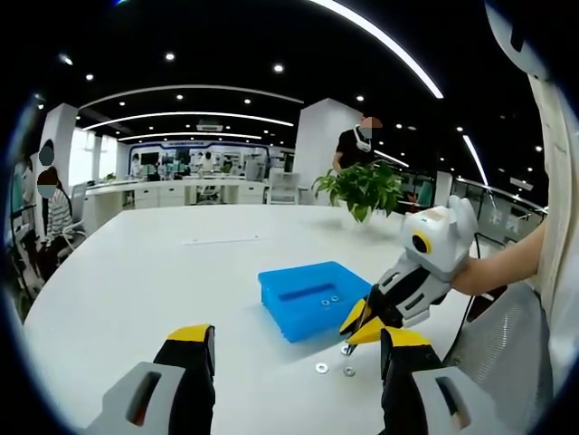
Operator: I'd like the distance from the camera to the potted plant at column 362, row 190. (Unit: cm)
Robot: about 69.0 cm
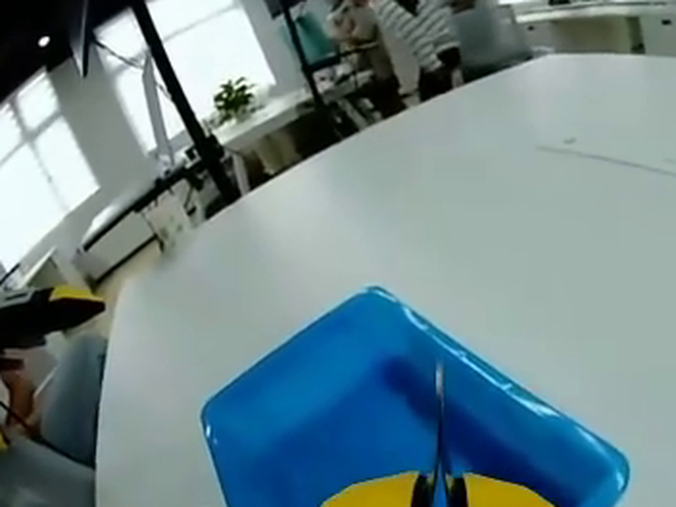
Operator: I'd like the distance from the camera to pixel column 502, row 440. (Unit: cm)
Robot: about 15.2 cm
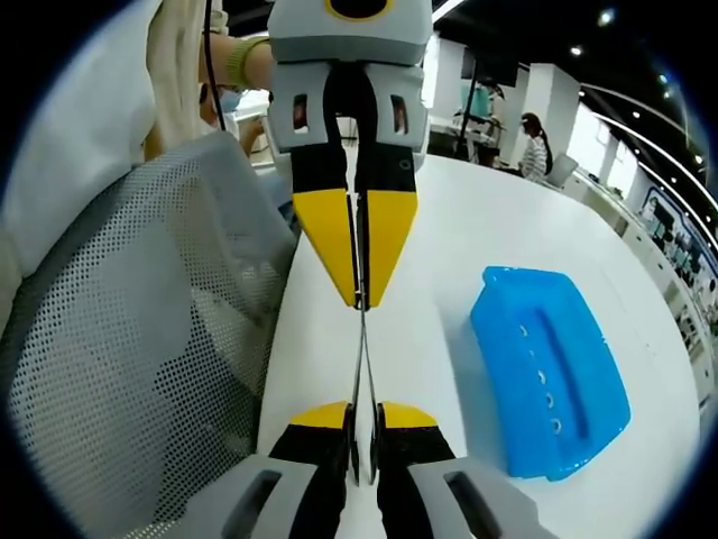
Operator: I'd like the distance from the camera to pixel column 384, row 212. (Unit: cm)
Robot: about 8.7 cm
